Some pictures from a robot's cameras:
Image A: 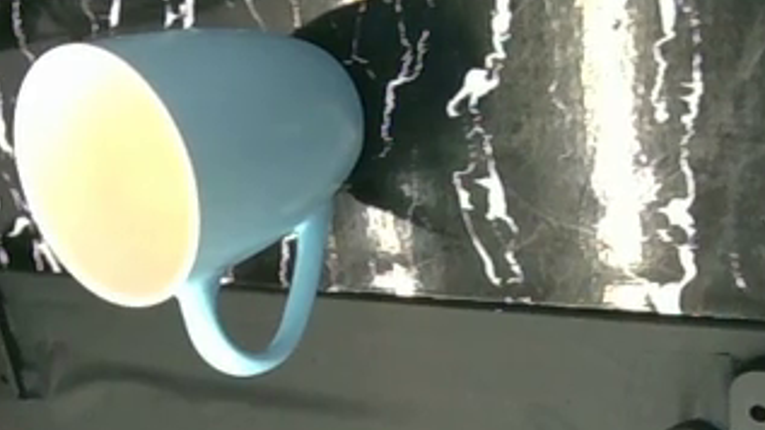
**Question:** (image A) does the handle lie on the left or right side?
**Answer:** Left

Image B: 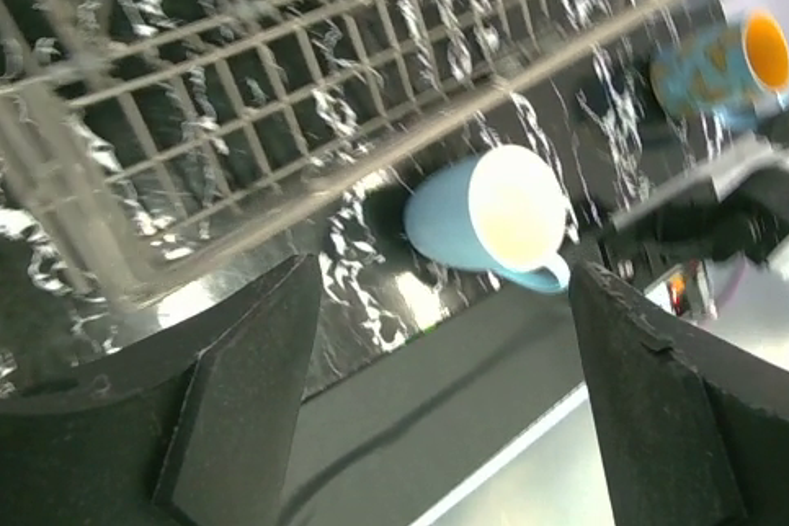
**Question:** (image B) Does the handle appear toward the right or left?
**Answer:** Right

